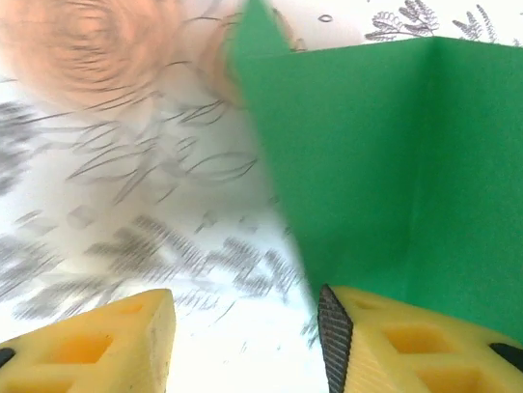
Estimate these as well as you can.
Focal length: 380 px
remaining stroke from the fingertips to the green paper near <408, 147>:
2.6 cm.
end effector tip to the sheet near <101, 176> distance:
4.9 cm.
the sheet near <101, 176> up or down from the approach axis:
Up.
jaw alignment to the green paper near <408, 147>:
4.5 cm to the right, 3.1 cm up.
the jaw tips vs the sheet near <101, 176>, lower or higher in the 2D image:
Lower.
